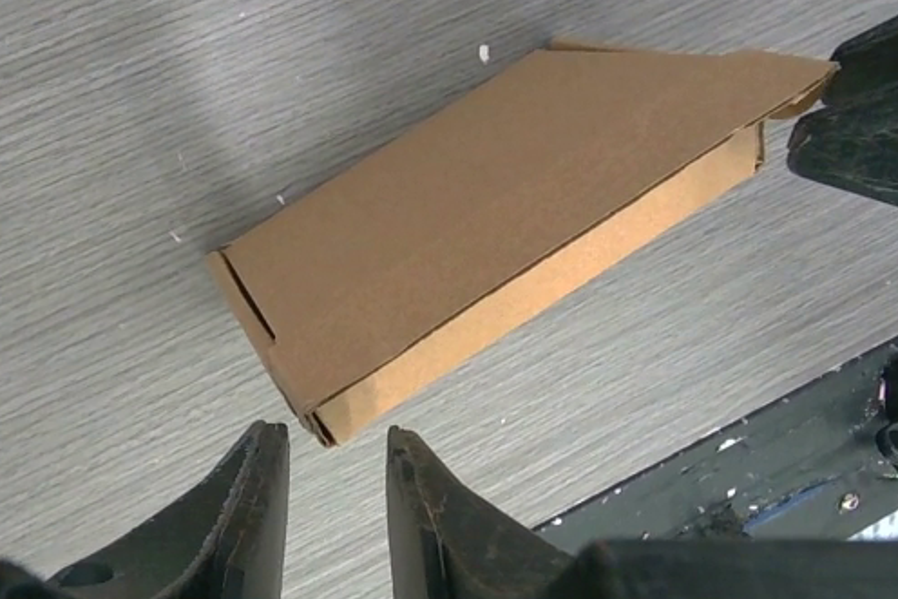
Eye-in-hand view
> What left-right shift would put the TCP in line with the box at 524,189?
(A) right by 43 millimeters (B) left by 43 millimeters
A
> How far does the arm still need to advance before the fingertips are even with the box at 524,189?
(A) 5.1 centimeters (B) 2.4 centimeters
A
